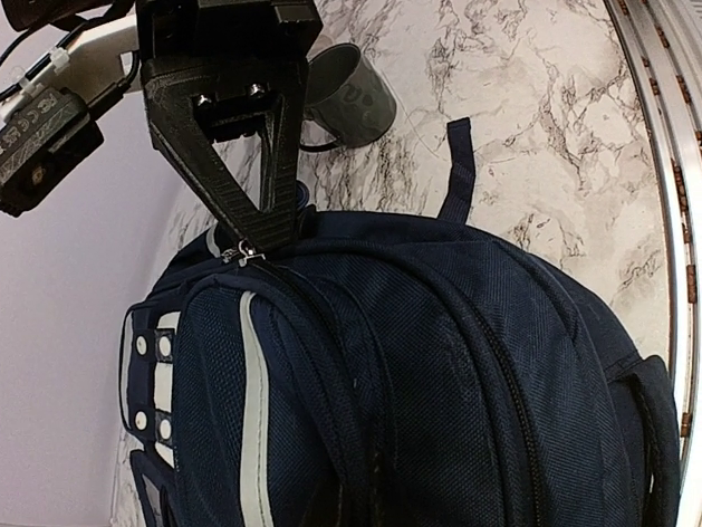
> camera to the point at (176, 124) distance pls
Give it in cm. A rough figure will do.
11 centimetres
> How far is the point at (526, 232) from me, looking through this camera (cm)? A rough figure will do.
27 centimetres
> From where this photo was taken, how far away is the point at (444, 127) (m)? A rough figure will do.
0.36 metres
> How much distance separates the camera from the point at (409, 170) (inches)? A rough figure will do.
14 inches
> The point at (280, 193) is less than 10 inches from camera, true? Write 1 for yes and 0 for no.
1
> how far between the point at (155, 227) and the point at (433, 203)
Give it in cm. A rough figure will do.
54 centimetres
